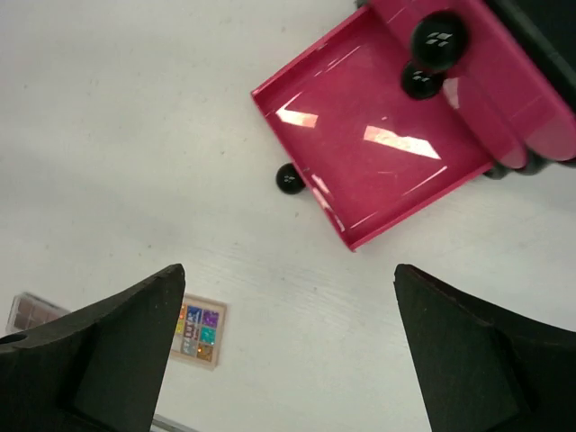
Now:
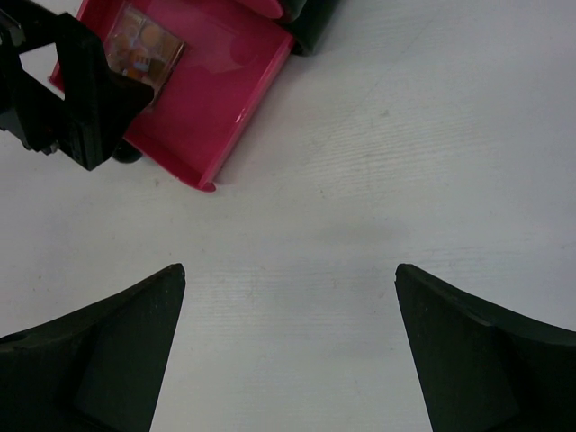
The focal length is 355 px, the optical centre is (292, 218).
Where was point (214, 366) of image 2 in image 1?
[283, 384]
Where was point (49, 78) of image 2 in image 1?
[254, 97]
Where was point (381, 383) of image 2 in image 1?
out of view
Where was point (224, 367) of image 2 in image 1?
[292, 388]
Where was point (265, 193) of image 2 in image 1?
[392, 266]
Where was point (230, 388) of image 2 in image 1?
[290, 407]
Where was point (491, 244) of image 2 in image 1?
hidden
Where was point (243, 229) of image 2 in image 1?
[359, 286]
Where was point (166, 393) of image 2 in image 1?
[230, 389]
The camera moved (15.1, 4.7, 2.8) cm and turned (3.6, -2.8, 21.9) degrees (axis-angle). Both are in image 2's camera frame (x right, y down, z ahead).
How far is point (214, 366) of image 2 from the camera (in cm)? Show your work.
In image 1: (283, 384)
Lens distortion: small
With the camera's turn undone = (283, 384) rotated by (-3.6, 2.8, -21.9) degrees = (369, 400)
Disparity in x = 369 − 214 = 155 px
Pixels from centre = 369 − 292 = 77 px
Depth = (focal length × move right − pixels from centre × move ahead) ÷ disparity = (355 × 15.1 − 77 × 2.8) ÷ 155 = (5360.5 − 215.6) ÷ 155 = 5144.9 ÷ 155 = 33.2 cm
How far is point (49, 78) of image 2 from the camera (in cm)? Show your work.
In image 1: (254, 97)
Lens distortion: small
With the camera's turn undone = (254, 97) rotated by (-3.6, 2.8, -21.9) degrees = (234, 141)
Disparity in x = 234 − 49 = 185 px
Pixels from centre = 234 − 292 = -58 px
Depth = (focal length × move right − pixels from centre × move ahead) ÷ disparity = (355 × 15.1 − (-58) × 2.8) ÷ 185 = (5360.5 − (-162.4)) ÷ 185 = 5522.9 ÷ 185 = 29.9 cm
